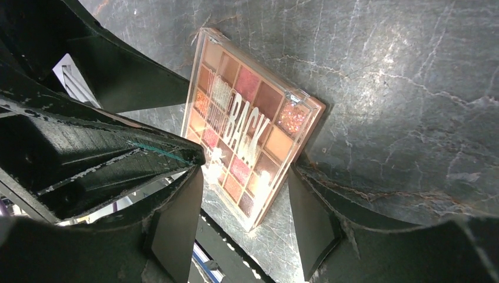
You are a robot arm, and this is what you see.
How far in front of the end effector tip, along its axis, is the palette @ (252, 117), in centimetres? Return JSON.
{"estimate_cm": 3.1}
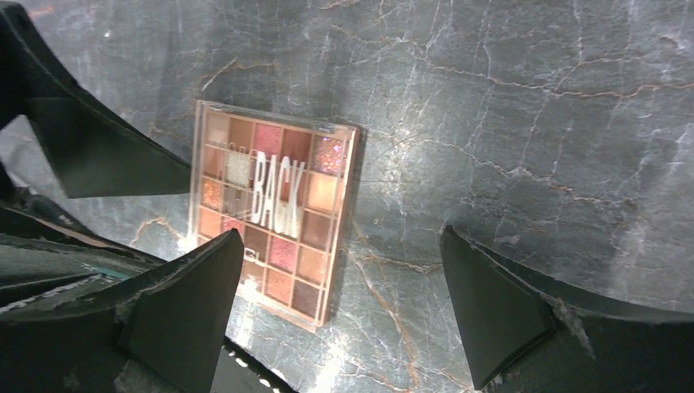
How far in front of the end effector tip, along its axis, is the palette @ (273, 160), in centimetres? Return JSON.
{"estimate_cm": 5.6}
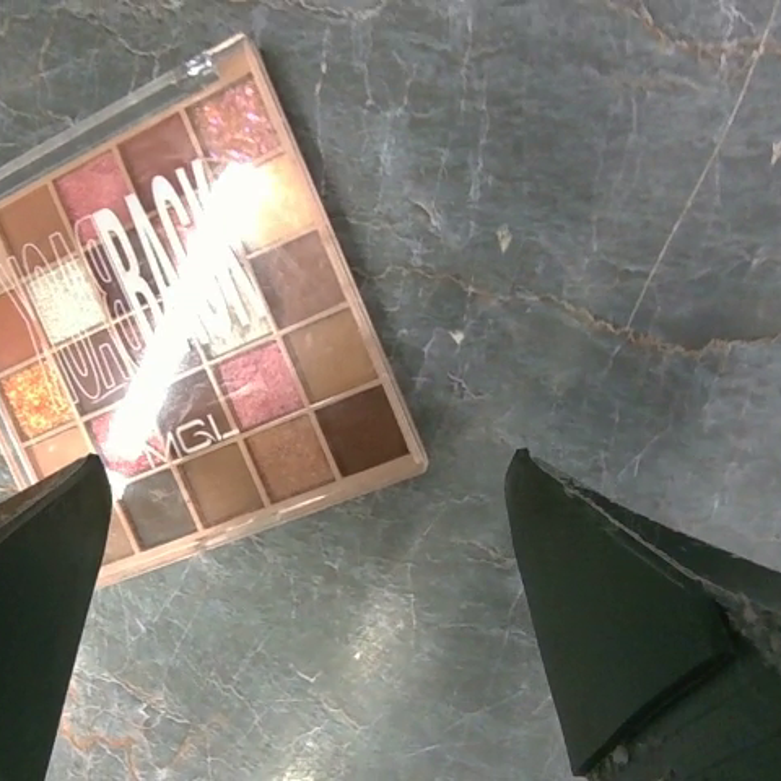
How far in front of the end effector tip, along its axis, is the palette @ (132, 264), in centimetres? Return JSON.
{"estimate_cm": 5.4}
